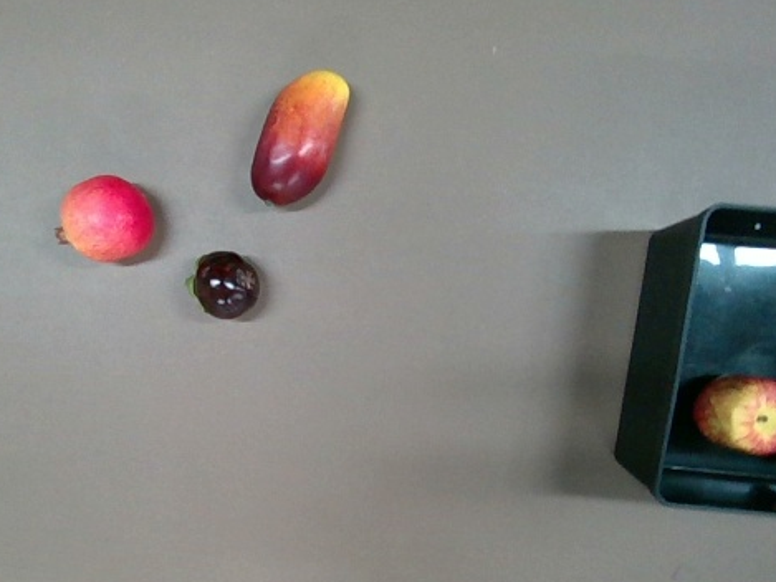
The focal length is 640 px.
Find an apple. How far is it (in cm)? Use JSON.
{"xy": [745, 414], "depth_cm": 53.9}
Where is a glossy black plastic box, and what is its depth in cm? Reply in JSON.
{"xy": [733, 275], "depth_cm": 58.7}
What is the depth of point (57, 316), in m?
0.629
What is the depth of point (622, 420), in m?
0.606
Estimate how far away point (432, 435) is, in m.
0.625
